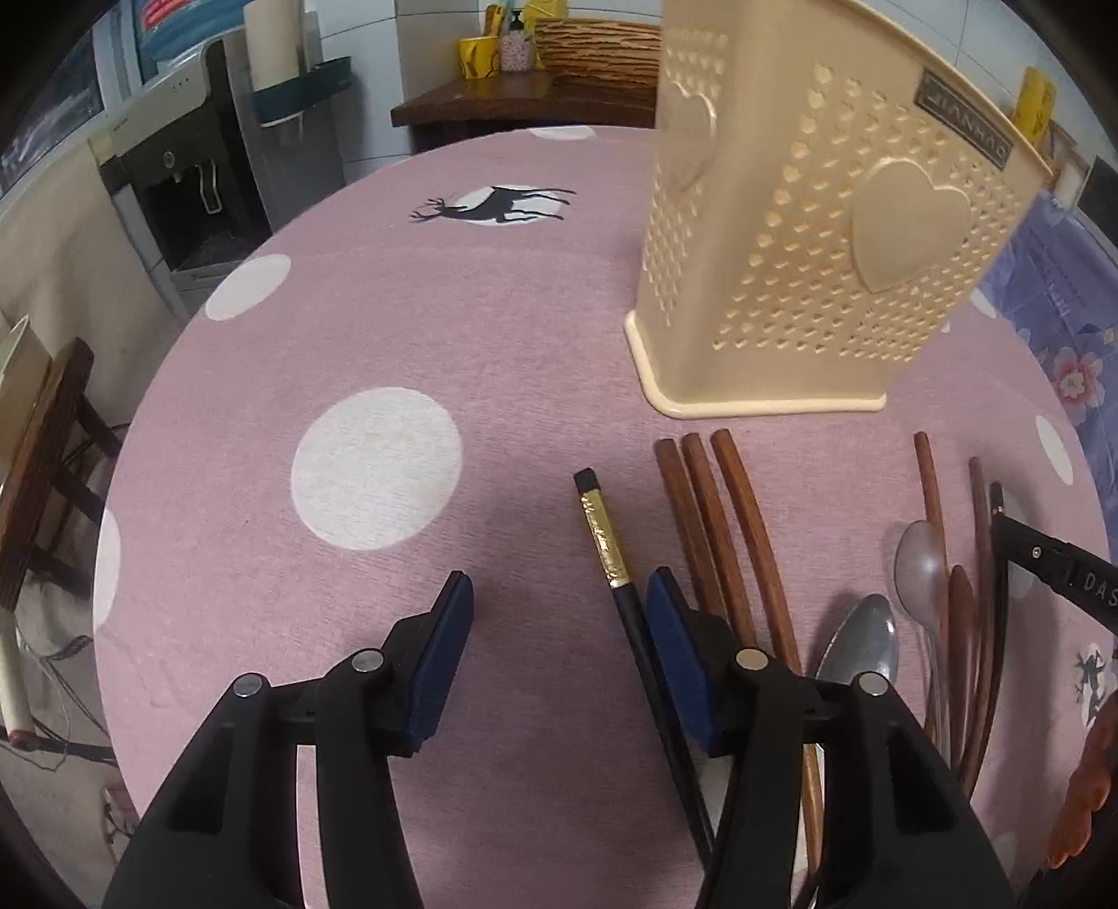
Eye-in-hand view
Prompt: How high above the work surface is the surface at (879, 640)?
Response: 20 millimeters.

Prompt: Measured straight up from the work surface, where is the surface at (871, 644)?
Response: 20 millimeters.

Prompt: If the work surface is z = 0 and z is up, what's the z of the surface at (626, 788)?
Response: 0 millimeters.

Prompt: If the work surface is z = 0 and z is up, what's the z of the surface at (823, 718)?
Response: 53 millimeters.

